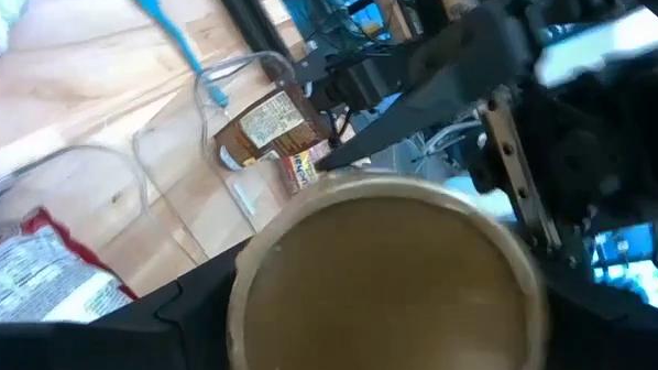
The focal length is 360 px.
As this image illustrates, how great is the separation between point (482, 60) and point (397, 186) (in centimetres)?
8.4

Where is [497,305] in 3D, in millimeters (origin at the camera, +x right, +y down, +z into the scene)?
(33, 24, 69)

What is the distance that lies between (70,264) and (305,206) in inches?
9.04

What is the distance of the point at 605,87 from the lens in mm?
129

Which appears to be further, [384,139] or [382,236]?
[384,139]

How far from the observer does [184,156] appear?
0.383 meters

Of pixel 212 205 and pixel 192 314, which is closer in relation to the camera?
pixel 192 314

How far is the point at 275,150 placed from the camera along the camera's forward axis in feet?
1.364

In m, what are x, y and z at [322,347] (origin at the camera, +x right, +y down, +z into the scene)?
(-0.001, 0.032, 0.071)

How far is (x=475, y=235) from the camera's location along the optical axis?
0.068 metres

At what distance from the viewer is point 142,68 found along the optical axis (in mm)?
374

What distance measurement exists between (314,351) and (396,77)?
1.579 feet

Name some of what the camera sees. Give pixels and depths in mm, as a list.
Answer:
- gold lid (385,279): 69 mm

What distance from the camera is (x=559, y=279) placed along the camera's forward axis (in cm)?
7.3

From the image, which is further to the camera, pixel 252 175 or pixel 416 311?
pixel 252 175

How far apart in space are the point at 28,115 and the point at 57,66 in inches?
2.15

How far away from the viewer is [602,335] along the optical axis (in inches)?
2.23

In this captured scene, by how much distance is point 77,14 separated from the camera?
33.2 centimetres
